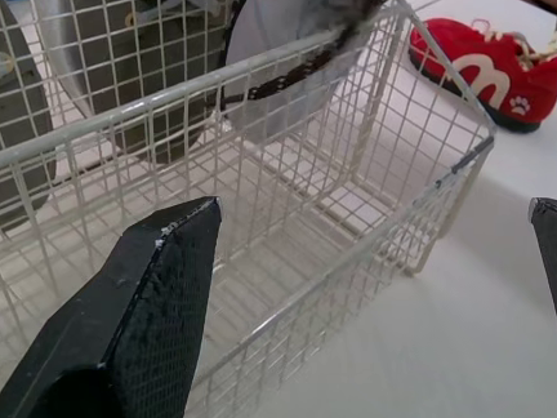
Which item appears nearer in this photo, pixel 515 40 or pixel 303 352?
pixel 303 352

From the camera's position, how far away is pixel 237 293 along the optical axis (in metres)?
0.280

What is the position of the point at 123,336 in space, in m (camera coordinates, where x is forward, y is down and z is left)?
(0.063, 0.015, 0.018)

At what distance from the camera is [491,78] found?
1.346 ft

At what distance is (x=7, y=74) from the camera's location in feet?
0.675

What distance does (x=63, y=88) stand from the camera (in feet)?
0.835

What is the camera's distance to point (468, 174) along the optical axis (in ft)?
0.802

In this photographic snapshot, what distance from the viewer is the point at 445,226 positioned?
27.8cm

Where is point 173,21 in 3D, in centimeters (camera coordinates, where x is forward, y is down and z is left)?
(24.6, -9.1, 5.0)

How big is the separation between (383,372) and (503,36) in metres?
0.315

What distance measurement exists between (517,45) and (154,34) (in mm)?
319

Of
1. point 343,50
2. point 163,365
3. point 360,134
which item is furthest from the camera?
point 360,134

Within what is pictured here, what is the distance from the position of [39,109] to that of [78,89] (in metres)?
0.029

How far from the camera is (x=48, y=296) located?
266 millimetres

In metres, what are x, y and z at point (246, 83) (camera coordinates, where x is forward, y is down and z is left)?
(0.199, -0.049, 0.012)

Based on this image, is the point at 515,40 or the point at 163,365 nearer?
the point at 163,365

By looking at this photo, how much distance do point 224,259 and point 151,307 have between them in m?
0.226

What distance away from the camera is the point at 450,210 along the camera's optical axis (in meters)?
0.267

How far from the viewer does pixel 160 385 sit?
2.85 inches

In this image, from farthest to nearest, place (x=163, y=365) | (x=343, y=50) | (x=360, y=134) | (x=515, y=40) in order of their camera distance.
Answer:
(x=515, y=40) → (x=360, y=134) → (x=343, y=50) → (x=163, y=365)

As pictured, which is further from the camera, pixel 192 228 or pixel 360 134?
pixel 360 134

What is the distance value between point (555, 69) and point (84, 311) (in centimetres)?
43.1

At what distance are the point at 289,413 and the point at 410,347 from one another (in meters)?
0.073
